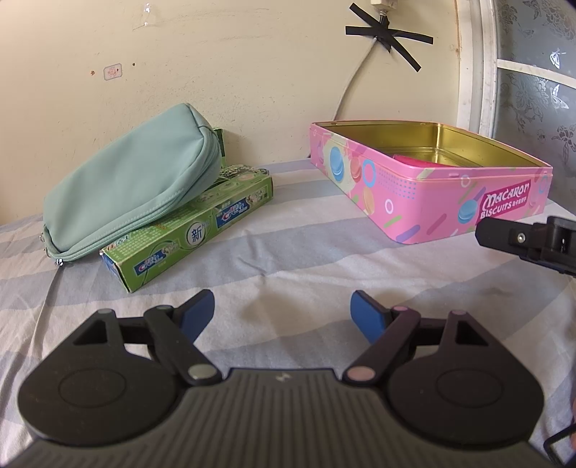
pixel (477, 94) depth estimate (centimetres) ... 45.3
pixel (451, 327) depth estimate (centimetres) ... 7.6
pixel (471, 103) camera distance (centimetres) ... 46.6
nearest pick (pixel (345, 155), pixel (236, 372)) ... pixel (236, 372)
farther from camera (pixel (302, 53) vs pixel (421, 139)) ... pixel (421, 139)
